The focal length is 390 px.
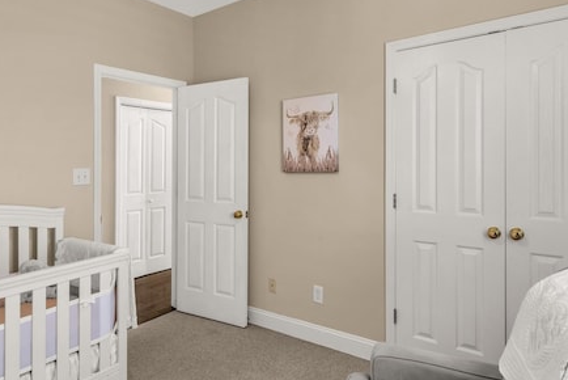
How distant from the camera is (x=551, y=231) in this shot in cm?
197

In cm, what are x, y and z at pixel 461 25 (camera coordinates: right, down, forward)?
(98, -91, 215)

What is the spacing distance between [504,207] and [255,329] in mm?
1915

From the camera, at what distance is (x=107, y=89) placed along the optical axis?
374 centimetres

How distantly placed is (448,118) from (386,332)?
4.41ft

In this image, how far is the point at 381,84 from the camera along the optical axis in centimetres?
244

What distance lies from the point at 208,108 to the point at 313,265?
148cm

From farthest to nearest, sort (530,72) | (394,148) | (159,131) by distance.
(159,131), (394,148), (530,72)

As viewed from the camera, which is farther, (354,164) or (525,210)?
(354,164)

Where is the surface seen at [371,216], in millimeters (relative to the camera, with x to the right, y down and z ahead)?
(552, 166, 2537)

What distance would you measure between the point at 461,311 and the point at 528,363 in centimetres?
126

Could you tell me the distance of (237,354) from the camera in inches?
104

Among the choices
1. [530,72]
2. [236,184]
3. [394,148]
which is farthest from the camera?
[236,184]

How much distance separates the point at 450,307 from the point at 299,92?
65.7 inches

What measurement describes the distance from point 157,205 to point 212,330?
191 centimetres

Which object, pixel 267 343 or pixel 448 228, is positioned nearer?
pixel 448 228

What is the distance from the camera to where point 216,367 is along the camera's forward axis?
2.47 metres

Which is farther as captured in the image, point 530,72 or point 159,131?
point 159,131

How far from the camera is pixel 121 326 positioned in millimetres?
2043

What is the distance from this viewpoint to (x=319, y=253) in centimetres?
278

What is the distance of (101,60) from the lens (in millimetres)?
2769

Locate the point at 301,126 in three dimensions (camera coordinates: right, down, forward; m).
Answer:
(0.12, -0.45, 2.78)

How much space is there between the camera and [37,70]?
96.4 inches
